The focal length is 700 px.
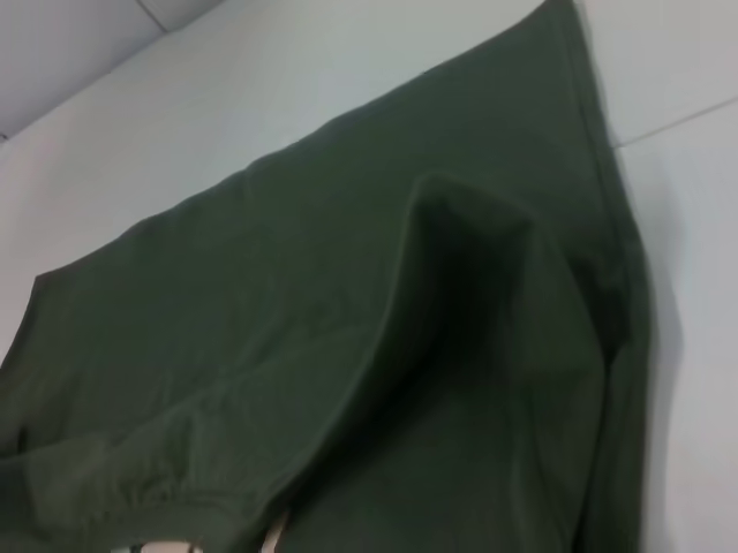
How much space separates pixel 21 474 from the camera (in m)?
0.468

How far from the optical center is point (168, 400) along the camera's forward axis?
42.5 centimetres

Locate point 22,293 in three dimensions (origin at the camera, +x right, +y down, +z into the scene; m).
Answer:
(-0.341, 0.013, 0.682)

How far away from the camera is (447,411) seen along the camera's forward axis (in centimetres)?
29.7

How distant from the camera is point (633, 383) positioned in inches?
10.34

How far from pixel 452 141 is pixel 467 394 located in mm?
187

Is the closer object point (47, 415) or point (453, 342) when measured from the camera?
point (453, 342)

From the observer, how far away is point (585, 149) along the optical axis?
1.181ft

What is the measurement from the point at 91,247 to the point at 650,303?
0.532 meters

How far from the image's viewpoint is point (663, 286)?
285 millimetres

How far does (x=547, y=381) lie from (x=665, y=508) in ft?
0.211

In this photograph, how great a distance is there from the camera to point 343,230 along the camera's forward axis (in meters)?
0.434

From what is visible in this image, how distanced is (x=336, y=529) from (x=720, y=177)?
0.221 m

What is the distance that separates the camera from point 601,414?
260mm

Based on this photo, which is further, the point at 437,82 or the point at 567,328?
the point at 437,82

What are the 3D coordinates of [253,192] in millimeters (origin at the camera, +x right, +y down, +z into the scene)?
(-93, -66, 535)

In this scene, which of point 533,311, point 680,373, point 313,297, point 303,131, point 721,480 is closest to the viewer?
point 721,480

